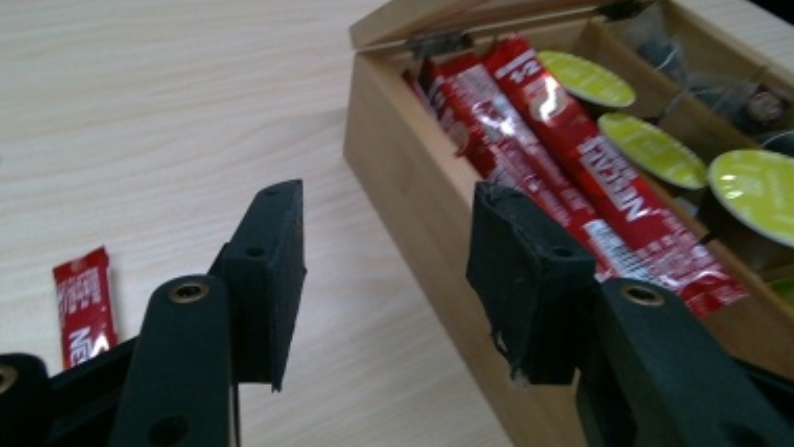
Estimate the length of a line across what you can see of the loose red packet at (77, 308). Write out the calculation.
Actual span ≈ 2.4 cm
Edges: (59, 310), (111, 305)
Span in pixels = √((111 - 59)² + (310 - 305)²) = 52 px
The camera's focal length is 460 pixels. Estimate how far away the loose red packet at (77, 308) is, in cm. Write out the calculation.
Distance from the camera = focal length · actual span / span in pixels = 460 · 2.4 / 52 = 21.2 cm
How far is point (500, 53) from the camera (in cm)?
23.1
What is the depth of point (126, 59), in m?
0.325
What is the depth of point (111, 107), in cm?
29.3
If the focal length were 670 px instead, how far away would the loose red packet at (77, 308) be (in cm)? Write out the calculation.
Distance from the camera = focal length · actual span / span in pixels = 670 · 2.4 / 52 = 30.9 cm
